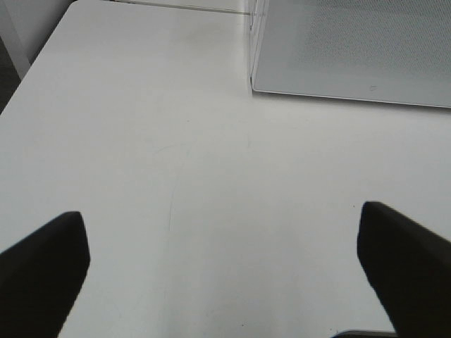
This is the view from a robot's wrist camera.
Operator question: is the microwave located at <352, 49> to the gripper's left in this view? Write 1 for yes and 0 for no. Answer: 0
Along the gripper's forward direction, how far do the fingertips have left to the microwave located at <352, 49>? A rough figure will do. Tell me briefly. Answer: The along-axis distance from the fingertips to the microwave located at <352, 49> works out to 15in.
